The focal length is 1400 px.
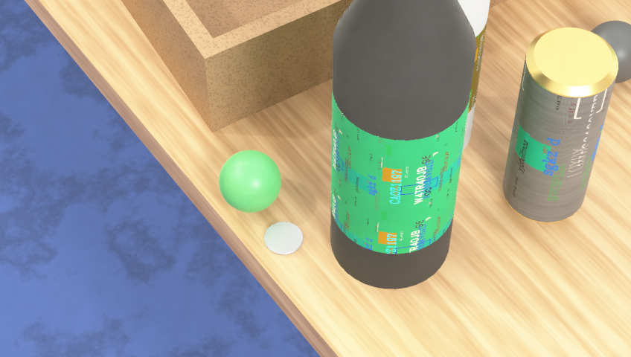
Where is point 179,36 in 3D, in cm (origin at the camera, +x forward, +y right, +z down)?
(91.0, -8.8, -9.2)

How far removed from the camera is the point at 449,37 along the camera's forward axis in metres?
0.71

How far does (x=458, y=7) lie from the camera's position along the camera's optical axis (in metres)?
0.72

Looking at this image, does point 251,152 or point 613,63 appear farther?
point 251,152

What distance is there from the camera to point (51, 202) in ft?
6.23

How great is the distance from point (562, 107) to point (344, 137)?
0.13 m

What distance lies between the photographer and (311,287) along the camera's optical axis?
0.87 m

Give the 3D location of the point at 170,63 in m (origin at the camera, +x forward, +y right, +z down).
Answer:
(0.960, -0.099, -0.079)

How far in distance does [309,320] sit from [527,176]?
16.1cm

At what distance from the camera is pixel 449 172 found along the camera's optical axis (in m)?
0.79

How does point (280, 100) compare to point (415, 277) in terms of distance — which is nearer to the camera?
point (415, 277)

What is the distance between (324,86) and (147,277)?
0.91 metres

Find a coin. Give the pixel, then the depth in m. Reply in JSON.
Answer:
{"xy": [283, 238], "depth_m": 0.886}

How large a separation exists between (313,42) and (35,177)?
1.07 metres

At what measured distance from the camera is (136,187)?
1.91 metres

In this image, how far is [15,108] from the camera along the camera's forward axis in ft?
6.55

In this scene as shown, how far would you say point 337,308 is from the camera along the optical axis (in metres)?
0.86

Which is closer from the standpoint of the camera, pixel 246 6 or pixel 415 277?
pixel 415 277
